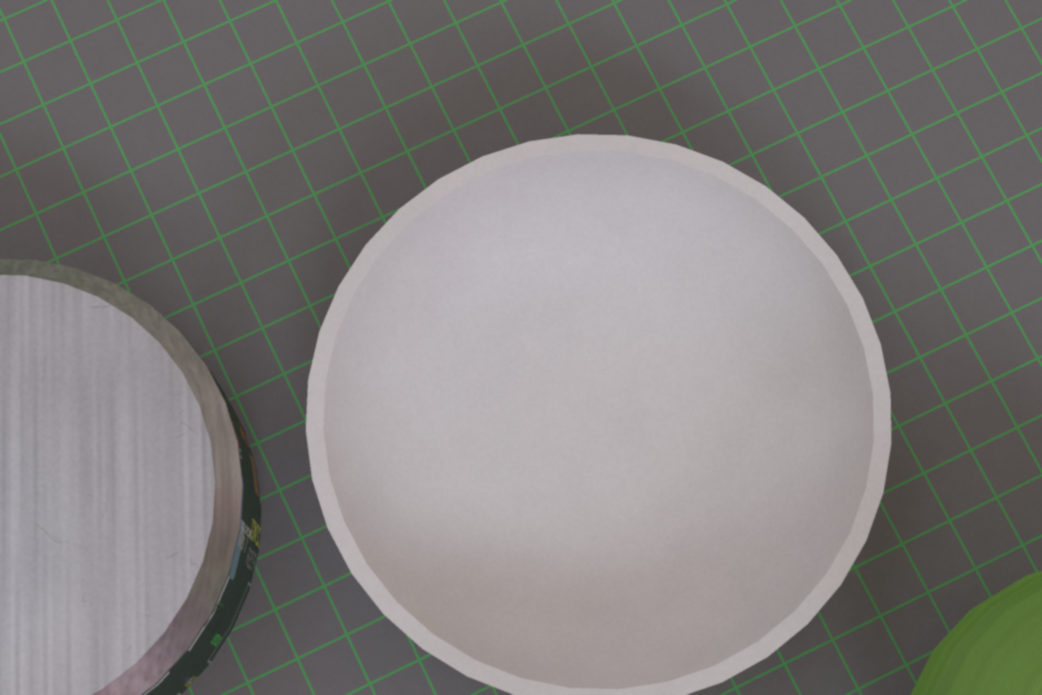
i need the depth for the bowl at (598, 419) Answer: 0.387m
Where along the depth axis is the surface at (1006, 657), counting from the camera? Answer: 0.326m
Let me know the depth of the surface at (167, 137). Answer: 0.404m
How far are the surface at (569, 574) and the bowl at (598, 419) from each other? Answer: 0.029m
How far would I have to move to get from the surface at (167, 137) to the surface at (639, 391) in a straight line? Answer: 0.103m
